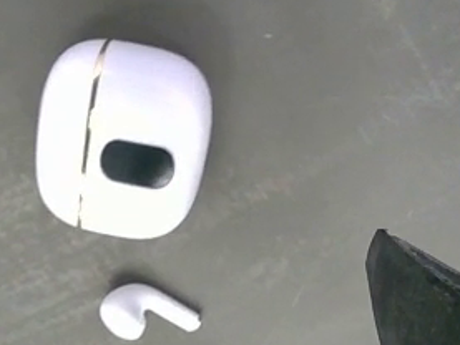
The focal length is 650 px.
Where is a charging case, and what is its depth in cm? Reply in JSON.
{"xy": [123, 120], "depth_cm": 16.2}
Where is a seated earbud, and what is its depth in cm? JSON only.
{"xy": [123, 307], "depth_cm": 20.3}
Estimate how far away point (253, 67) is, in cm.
17.7
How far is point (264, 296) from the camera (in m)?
0.207
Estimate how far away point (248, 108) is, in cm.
18.2
